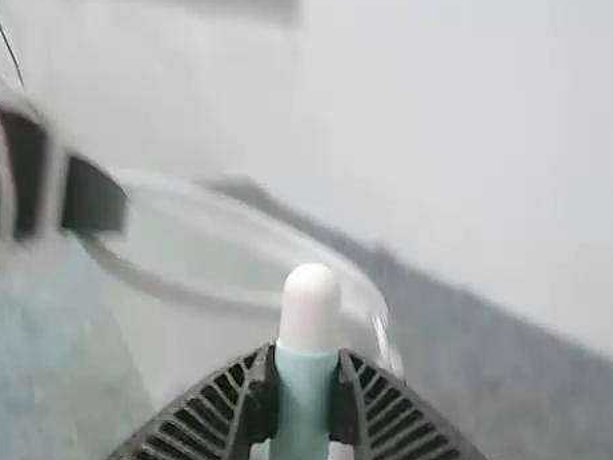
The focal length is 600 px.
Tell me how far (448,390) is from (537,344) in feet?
0.328

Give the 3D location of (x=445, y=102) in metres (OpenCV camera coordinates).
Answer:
(0.130, -0.119, 0.555)

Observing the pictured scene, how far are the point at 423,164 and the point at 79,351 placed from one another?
13.65 inches

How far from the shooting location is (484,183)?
0.541 meters

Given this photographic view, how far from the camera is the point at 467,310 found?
545 millimetres

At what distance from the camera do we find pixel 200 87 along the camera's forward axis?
84.3 cm

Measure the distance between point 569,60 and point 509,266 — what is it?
0.593ft

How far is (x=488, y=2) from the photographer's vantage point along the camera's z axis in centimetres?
50.6

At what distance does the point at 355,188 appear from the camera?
2.165ft

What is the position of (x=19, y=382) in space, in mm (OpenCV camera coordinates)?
(-203, 108, 441)

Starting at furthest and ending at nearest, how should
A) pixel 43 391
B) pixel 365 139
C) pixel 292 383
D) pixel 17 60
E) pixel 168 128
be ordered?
pixel 17 60, pixel 168 128, pixel 365 139, pixel 43 391, pixel 292 383

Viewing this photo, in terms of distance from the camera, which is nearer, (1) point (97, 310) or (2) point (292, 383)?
(2) point (292, 383)

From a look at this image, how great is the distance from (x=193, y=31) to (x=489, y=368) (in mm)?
586

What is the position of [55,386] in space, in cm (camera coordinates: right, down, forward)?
(-17.7, 11.1, 43.7)

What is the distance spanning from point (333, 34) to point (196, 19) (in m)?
0.249

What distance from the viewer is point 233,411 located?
0.349 feet

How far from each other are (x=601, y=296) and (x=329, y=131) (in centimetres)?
33.2

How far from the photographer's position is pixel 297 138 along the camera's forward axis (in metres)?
0.718

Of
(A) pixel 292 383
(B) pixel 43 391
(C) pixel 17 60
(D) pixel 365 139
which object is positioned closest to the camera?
(A) pixel 292 383

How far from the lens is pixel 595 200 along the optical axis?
0.475m

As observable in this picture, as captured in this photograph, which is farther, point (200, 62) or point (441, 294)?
point (200, 62)

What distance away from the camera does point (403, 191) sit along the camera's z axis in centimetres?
60.7

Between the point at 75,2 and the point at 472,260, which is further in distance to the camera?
the point at 75,2
